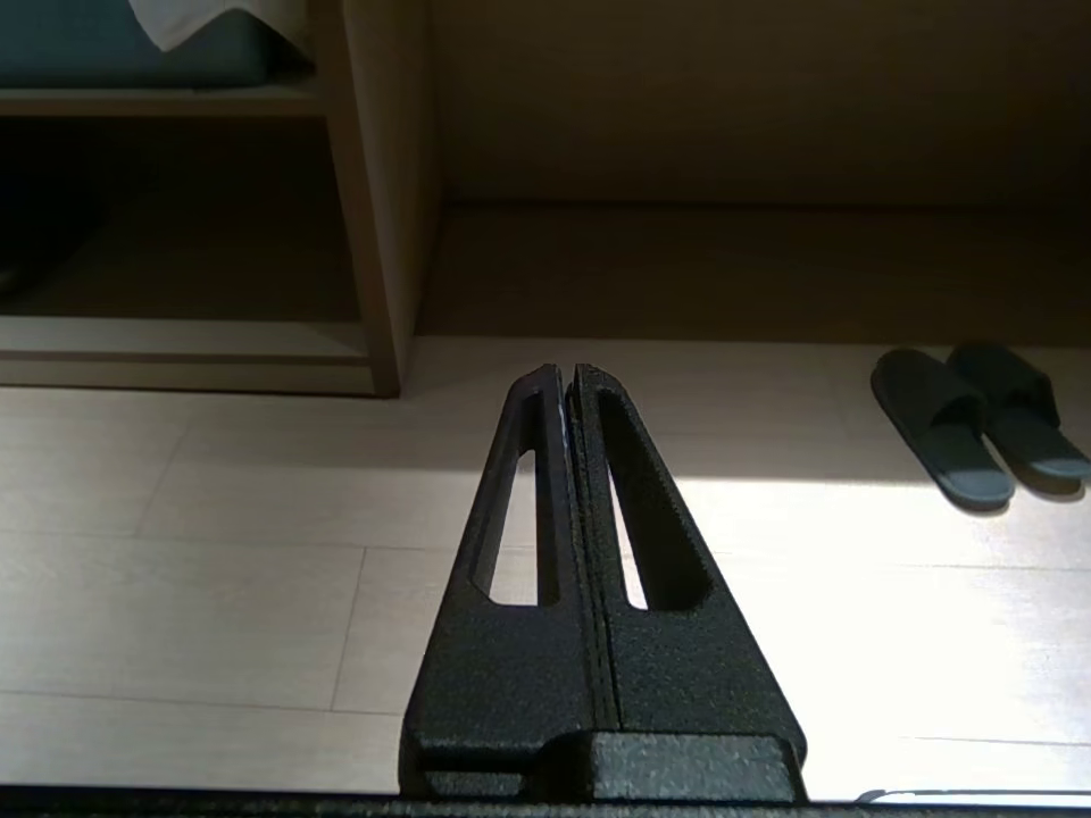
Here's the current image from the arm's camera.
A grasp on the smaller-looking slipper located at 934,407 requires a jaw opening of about 11.1 cm.
